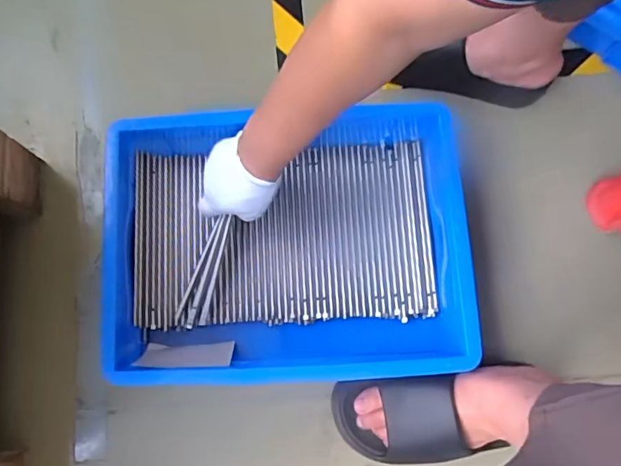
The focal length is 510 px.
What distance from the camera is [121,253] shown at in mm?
627

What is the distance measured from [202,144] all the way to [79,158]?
0.208 m

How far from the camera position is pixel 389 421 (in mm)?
592

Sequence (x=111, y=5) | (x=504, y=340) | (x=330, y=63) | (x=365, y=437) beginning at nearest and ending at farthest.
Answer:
(x=330, y=63) → (x=365, y=437) → (x=504, y=340) → (x=111, y=5)

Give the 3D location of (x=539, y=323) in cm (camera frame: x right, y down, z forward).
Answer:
(31.9, 12.6, 74.2)

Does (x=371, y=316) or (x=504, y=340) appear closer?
(x=371, y=316)

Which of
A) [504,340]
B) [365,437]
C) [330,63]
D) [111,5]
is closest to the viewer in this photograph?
[330,63]

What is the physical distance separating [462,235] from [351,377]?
21.0 centimetres

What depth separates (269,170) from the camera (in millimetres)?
533

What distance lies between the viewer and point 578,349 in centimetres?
71.9

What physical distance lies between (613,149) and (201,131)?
590 mm

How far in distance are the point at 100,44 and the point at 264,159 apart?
0.940m

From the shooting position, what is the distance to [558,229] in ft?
2.571

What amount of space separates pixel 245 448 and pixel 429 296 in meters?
0.302

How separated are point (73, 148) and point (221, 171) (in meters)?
0.306

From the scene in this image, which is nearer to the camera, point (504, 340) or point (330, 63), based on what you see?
point (330, 63)

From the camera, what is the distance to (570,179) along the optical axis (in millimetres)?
788

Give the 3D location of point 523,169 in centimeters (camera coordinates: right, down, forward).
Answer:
(31.5, -9.5, 79.1)

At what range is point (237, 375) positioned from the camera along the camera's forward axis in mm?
553

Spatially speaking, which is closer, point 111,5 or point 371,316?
point 371,316

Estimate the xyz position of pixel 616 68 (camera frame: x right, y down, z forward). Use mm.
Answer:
(429, -232, 756)

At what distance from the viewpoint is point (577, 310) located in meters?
0.744

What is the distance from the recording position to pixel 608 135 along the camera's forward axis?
77.4 cm
